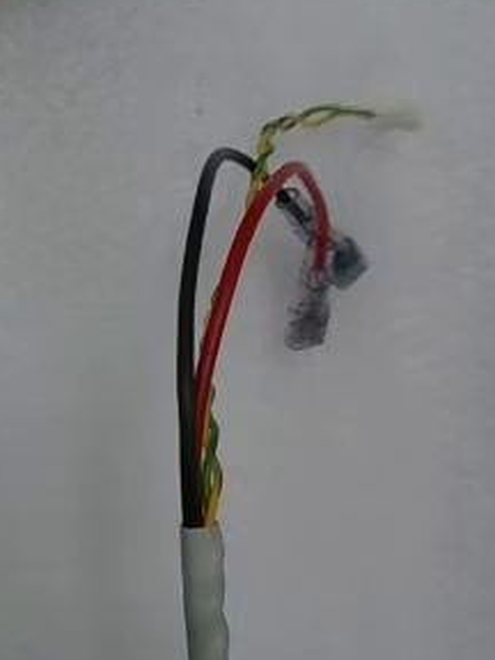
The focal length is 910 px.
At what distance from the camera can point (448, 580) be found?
0.187 metres

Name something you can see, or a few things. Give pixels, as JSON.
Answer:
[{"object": "cable", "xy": [211, 601]}]

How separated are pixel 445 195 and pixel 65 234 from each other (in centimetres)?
7.2

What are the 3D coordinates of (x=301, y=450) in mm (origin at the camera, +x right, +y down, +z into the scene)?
(10, 23, 178)

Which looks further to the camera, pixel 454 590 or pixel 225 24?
pixel 454 590

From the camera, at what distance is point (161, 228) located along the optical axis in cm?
16.8

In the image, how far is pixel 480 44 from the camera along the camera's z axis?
168 mm

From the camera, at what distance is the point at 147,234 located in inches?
6.60

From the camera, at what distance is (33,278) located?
167 millimetres

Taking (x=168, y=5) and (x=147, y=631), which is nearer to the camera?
(x=168, y=5)

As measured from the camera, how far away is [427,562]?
0.610ft

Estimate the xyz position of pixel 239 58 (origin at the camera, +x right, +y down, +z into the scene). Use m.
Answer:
(-0.001, -0.050, 0.164)

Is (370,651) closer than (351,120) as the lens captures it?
No

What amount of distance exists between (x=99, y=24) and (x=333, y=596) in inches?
4.72

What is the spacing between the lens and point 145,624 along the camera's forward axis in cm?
18.2

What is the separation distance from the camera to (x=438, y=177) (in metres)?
0.171

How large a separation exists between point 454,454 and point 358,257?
45 millimetres
